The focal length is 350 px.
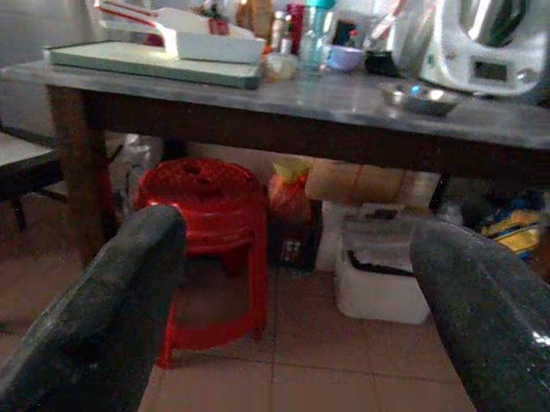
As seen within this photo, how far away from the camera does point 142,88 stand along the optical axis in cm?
55.1

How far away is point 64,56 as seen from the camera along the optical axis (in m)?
0.602

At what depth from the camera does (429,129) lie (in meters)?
0.561

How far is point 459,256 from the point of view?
3.23 inches

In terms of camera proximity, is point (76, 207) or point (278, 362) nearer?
point (76, 207)

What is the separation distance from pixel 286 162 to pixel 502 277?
1185 mm

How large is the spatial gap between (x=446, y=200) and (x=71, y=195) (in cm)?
123.6

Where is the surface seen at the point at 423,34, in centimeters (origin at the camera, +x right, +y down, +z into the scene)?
(44.2, -53.1, 107.9)

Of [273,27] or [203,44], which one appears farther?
[273,27]

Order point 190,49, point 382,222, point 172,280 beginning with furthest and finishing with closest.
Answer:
point 382,222 > point 190,49 > point 172,280

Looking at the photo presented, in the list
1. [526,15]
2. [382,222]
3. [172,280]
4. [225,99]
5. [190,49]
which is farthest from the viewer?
[382,222]

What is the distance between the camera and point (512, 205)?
1129 mm

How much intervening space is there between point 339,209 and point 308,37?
55.5 cm

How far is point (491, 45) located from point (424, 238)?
104.4 centimetres

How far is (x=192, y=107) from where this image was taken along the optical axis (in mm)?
585

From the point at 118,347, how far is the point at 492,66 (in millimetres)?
1076

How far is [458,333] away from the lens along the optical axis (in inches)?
3.08

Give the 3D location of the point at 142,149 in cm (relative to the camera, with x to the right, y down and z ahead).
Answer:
(-44.4, -18.2, 112.8)

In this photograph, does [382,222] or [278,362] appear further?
[382,222]

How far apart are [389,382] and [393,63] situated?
0.914 m

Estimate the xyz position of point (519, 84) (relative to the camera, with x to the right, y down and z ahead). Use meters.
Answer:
(0.603, -0.308, 0.882)

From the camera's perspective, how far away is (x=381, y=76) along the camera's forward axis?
1005 mm

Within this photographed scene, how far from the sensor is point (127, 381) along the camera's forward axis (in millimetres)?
66
